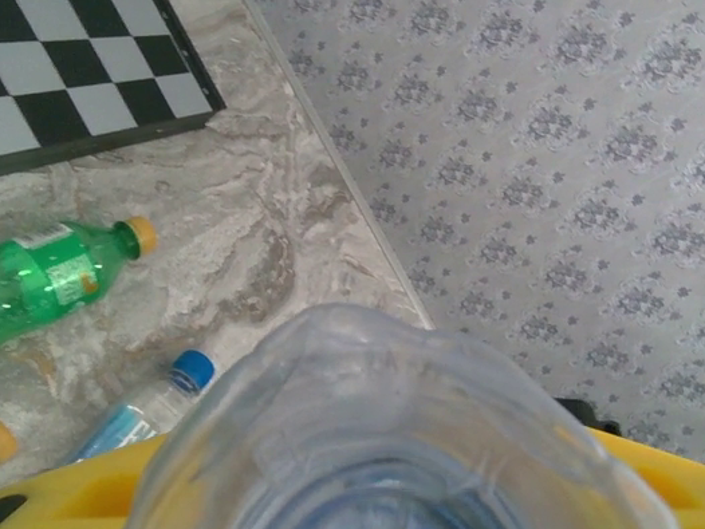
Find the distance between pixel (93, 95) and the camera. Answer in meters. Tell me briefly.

Looks like 0.408 m.

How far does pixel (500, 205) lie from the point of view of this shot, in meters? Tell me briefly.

Depth: 0.642 m.

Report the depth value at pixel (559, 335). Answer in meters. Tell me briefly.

0.670 m, roughly.

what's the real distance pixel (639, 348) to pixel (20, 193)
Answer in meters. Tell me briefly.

It's about 0.650 m.

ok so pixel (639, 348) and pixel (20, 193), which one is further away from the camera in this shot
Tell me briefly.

Pixel (639, 348) is deeper.

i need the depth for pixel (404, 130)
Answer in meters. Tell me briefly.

I'd say 0.671 m.

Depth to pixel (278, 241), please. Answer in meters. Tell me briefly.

0.549 m or so.

